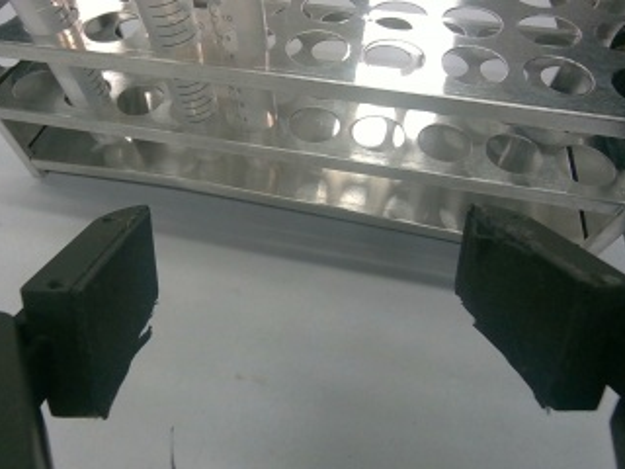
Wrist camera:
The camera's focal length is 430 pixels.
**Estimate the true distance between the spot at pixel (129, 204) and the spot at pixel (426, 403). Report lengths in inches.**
About 5.8 inches.

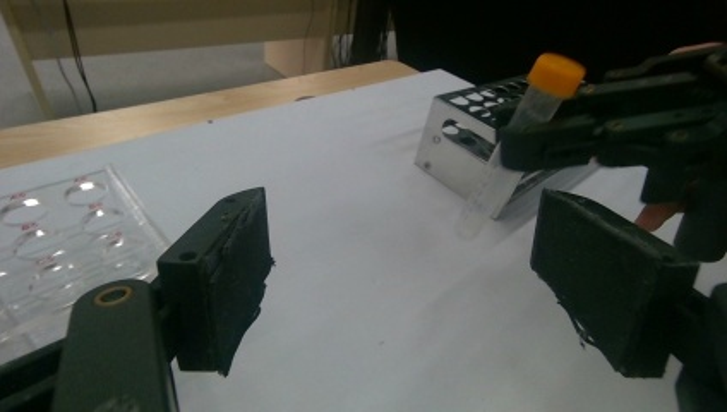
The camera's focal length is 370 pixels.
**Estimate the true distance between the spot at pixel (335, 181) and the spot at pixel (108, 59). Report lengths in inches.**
About 89.0 inches.

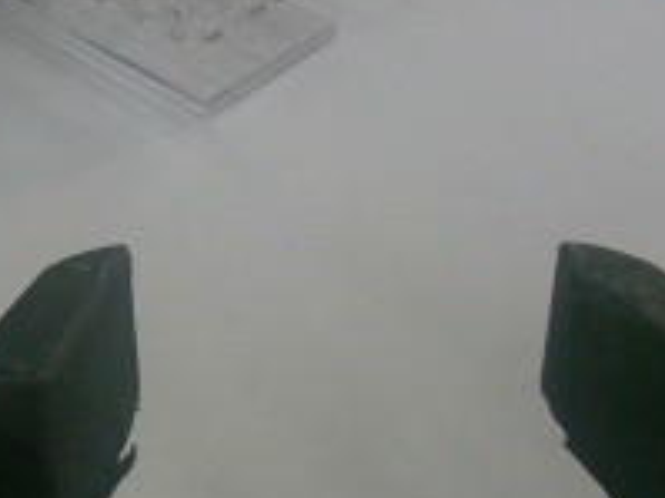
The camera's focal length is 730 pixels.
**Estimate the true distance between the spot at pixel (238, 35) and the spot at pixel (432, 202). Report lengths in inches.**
About 4.9 inches.

